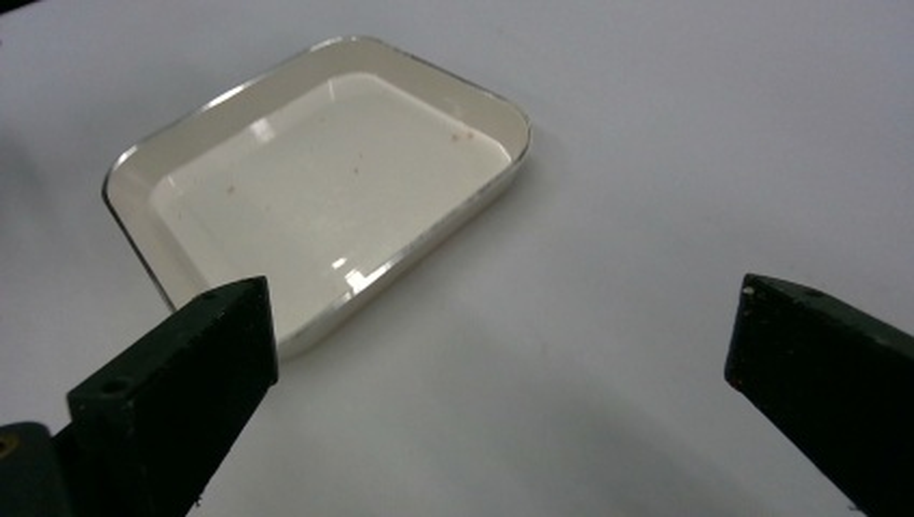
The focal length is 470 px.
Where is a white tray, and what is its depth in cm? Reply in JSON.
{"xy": [302, 188], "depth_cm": 20.6}
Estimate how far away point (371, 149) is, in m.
0.215
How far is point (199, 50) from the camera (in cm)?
31.2
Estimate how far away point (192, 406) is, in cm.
6.5
